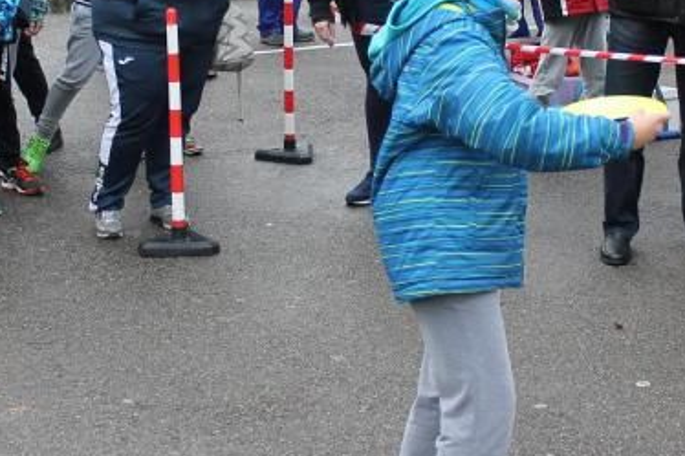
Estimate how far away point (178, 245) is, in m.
7.242
